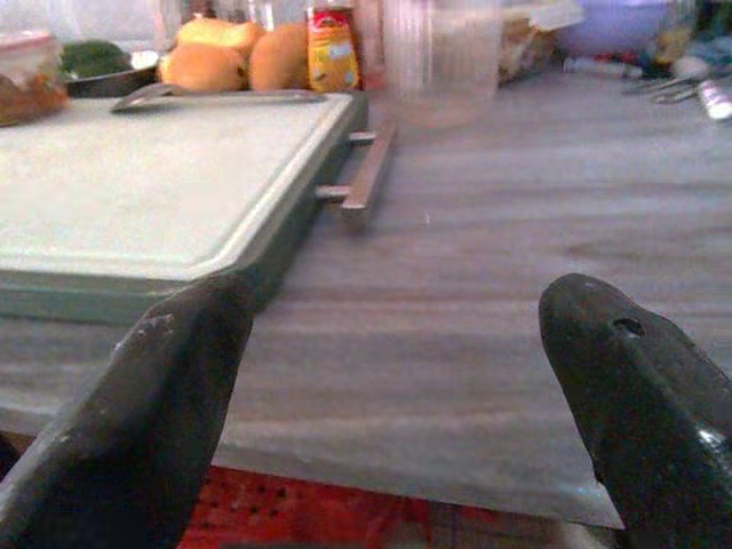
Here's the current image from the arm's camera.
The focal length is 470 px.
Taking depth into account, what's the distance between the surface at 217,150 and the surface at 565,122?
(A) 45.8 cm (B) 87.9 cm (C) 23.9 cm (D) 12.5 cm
C
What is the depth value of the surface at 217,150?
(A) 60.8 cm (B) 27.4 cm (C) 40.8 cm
B
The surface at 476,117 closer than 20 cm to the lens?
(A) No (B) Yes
A
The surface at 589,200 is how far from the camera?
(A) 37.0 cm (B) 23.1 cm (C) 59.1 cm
B
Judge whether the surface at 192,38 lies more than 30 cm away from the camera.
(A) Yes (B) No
A
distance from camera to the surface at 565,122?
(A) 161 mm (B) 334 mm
B
